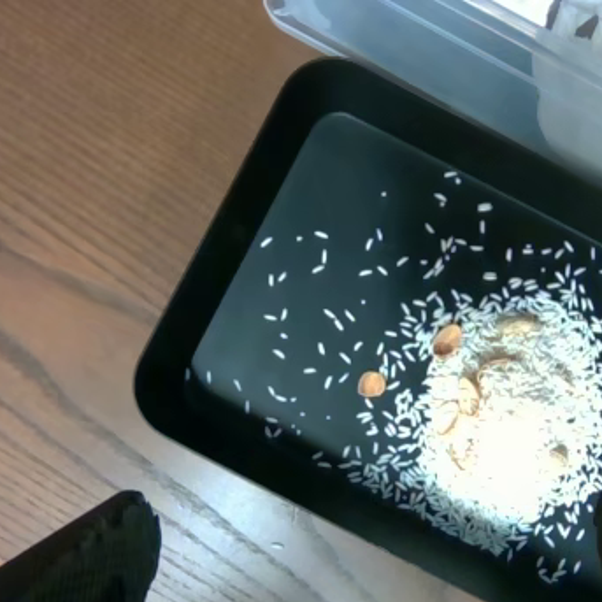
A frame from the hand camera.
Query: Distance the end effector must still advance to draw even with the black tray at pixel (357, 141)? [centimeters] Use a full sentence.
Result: Measured along the approach axis, the fingertips are short of the black tray at pixel (357, 141) by 23.0 cm.
